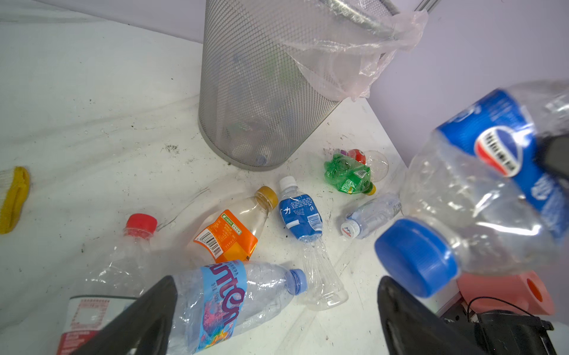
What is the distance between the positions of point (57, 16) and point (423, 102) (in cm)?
95.8

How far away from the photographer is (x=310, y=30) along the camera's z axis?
0.598 feet

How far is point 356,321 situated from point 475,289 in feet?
1.150

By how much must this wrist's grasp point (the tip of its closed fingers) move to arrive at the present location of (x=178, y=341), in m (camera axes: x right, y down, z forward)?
(-0.089, 0.089, 0.084)

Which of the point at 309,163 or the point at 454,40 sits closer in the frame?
the point at 309,163

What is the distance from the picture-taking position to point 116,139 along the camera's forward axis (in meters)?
0.312

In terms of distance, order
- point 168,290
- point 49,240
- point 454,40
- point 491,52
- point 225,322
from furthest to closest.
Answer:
point 454,40
point 491,52
point 49,240
point 225,322
point 168,290

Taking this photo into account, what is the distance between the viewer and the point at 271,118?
28.7 cm

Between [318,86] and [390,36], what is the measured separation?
0.080m

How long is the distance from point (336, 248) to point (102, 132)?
43.9 centimetres

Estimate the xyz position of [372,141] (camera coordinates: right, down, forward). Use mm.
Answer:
(308, -101, 658)

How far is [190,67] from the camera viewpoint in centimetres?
45.6

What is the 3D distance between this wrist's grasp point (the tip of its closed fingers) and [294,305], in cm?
25.5

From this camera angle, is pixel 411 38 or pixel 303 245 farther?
pixel 303 245

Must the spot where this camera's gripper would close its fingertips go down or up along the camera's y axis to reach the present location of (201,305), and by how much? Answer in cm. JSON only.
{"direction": "down", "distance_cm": 6.4}

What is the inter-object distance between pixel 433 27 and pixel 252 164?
0.745m

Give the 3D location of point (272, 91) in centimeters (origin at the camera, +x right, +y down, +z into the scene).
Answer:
(-0.9, -9.7, 25.1)

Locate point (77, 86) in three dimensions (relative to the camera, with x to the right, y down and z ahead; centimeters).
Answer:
(-32.8, -13.4, 32.4)

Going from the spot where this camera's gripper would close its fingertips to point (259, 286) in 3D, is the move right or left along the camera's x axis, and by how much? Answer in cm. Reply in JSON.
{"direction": "left", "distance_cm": 2.3}

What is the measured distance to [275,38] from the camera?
0.199 m

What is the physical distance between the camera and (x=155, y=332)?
81mm

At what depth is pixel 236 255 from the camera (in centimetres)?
27.7

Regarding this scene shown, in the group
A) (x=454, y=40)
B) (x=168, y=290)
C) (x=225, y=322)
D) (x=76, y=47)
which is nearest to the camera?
(x=168, y=290)

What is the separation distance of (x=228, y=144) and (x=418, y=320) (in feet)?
1.058

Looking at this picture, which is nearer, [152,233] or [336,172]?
[152,233]

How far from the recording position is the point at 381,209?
16.83 inches

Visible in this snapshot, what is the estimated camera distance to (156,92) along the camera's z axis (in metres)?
0.384
